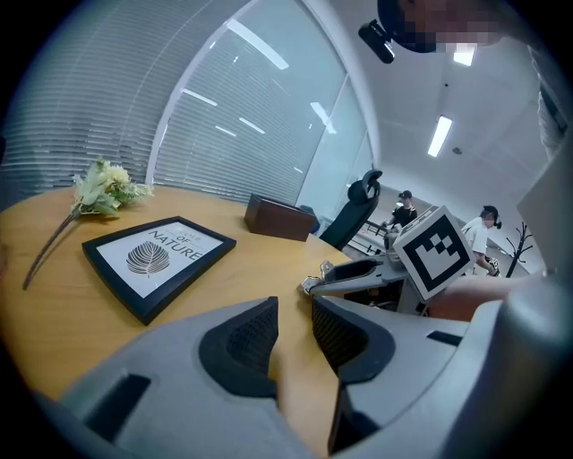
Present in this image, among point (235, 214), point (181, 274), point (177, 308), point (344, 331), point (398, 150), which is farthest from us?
point (398, 150)

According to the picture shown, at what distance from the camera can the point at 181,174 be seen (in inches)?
20.65

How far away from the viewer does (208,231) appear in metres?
0.247

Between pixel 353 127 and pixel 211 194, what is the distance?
6.159 feet

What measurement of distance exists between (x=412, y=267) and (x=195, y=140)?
0.833m

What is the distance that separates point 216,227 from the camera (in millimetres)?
310

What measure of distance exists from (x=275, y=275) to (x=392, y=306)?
0.177 metres

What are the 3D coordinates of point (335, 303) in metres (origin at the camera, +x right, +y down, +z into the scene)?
(0.033, 0.054, 0.089)

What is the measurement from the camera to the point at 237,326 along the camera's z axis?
0.062 meters

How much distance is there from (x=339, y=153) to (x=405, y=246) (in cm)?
173.3

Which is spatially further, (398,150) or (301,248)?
(398,150)

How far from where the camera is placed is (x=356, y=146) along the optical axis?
5.723ft

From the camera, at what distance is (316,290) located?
16.6cm

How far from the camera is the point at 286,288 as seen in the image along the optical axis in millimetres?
201

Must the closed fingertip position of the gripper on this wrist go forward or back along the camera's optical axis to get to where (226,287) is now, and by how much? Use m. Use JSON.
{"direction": "forward", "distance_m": 0.046}

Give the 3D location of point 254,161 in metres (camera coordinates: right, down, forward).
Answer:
(-0.223, -0.430, 0.789)

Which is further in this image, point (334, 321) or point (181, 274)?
point (181, 274)

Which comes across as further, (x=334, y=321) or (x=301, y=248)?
(x=301, y=248)

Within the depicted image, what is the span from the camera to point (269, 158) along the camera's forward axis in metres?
0.849

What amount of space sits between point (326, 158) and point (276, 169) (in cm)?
69.1

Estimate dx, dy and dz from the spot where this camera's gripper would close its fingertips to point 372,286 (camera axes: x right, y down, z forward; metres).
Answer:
(0.081, 0.007, 0.016)

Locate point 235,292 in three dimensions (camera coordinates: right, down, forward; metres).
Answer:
(-0.068, 0.079, 0.155)

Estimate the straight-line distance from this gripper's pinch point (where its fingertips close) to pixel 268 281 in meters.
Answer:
0.103

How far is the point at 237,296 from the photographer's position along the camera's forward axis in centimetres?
15.1

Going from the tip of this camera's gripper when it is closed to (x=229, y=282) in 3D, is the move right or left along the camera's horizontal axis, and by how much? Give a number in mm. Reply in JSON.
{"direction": "left", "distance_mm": 89}

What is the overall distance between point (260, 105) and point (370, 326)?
0.987 m

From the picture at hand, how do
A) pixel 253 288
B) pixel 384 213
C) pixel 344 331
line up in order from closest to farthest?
pixel 344 331 < pixel 253 288 < pixel 384 213
